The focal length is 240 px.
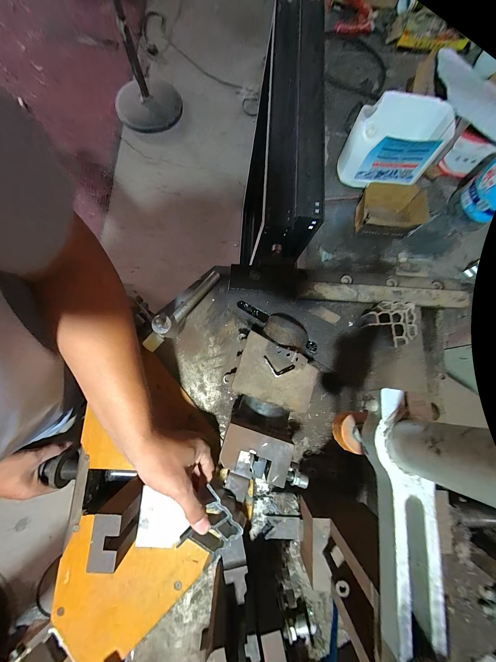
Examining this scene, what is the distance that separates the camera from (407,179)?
592 mm

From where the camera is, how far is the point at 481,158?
1.925 ft

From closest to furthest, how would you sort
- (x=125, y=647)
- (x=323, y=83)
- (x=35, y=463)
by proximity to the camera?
(x=125, y=647), (x=35, y=463), (x=323, y=83)

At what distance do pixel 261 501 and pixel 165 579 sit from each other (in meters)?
0.17

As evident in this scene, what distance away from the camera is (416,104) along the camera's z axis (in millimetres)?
509

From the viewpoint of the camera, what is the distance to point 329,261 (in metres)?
0.61

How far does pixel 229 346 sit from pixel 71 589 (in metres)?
0.41

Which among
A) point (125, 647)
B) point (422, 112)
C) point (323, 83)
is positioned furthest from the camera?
point (323, 83)

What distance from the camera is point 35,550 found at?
3.537ft

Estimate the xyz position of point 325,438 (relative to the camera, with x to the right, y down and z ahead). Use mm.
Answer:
(128, 178, 393)

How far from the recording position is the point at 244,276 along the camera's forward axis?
15.43 inches

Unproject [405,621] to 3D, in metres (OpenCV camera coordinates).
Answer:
(0.100, 0.185, 0.151)

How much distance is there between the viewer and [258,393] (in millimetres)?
311

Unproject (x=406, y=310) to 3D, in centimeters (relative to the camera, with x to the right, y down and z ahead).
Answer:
(24.9, -3.1, 37.1)

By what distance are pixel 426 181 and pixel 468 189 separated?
0.354 feet

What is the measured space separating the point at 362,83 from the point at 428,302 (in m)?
0.75

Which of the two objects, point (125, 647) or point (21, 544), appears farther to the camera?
point (21, 544)

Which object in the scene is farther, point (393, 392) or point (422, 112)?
point (422, 112)

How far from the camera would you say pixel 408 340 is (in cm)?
35.3

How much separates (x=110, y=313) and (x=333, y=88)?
0.89 m

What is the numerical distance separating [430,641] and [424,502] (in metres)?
0.08

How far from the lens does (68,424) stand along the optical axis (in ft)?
1.57
